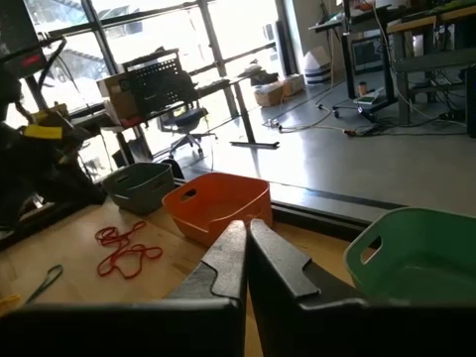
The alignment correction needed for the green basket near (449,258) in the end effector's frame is 7.4 in right and 4.1 in down.
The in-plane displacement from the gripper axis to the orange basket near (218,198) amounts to 0.5 in left and 6.1 in down.
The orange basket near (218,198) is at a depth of 20.3 in.
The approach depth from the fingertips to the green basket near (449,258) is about 5.4 in.
